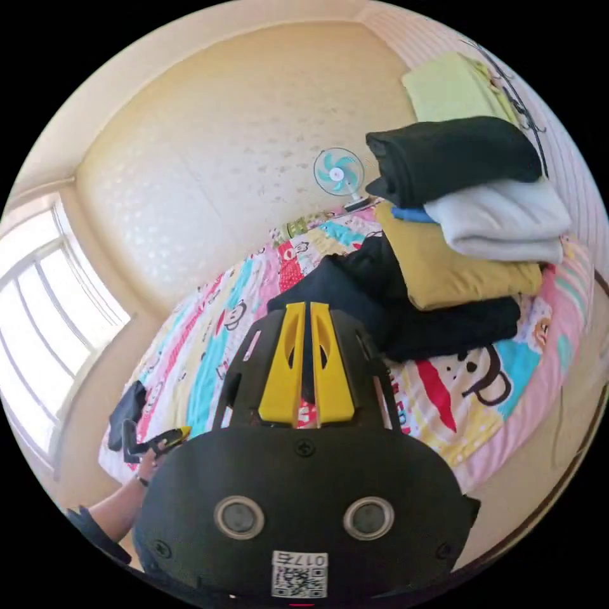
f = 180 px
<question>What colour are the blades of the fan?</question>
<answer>The fan's blades are teal blue.</answer>
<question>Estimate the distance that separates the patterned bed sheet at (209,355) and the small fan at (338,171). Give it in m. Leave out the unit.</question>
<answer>1.91</answer>
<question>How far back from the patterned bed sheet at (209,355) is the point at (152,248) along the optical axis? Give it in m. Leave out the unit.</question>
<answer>0.97</answer>
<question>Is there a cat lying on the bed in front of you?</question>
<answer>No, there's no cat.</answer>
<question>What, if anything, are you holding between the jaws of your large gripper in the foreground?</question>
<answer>The gripper doesn't appear to be holding anything between its jaws.</answer>
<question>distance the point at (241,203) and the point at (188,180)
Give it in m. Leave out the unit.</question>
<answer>0.70</answer>
